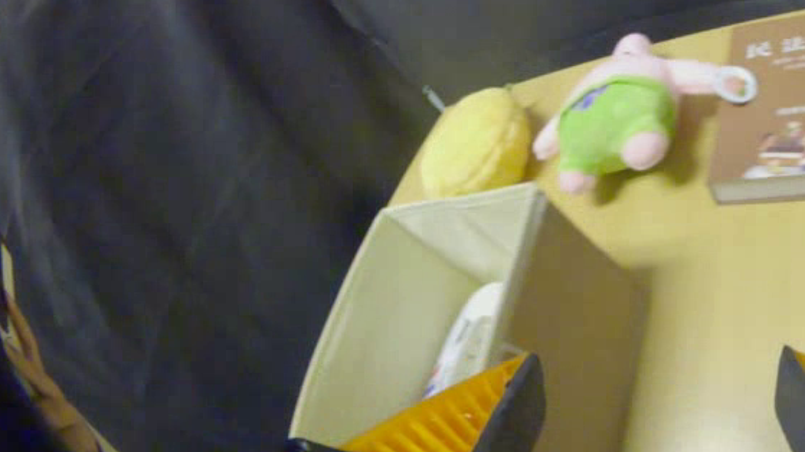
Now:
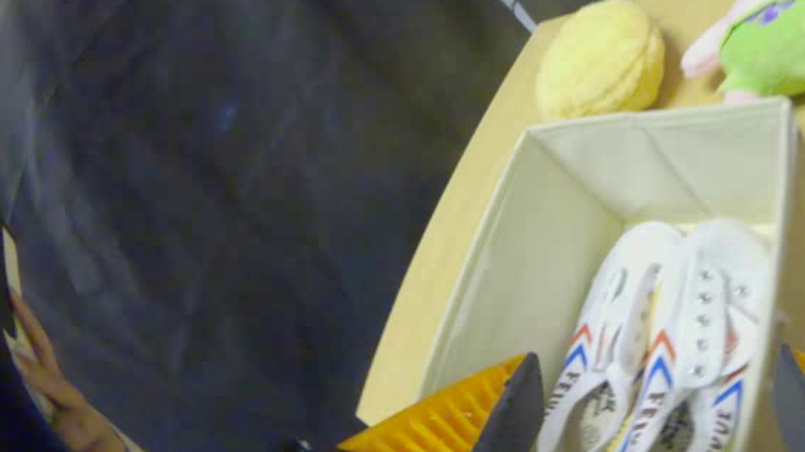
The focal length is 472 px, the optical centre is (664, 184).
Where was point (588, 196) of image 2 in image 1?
[444, 262]
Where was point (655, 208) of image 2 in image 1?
[495, 271]
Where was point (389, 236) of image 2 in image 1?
[316, 302]
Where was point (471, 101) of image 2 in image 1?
[387, 179]
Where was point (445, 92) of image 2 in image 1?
[363, 172]
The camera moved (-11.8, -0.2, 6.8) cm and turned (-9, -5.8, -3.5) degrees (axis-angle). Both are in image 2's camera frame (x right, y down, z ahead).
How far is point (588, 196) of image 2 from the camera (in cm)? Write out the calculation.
Match in image 1: (444, 262)
Lens distortion: too large to triangulate
Depth by eye ≈ 38.8 cm
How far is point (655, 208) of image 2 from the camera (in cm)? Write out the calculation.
Match in image 1: (495, 271)
Lens distortion: too large to triangulate
Depth by eye ≈ 39.9 cm
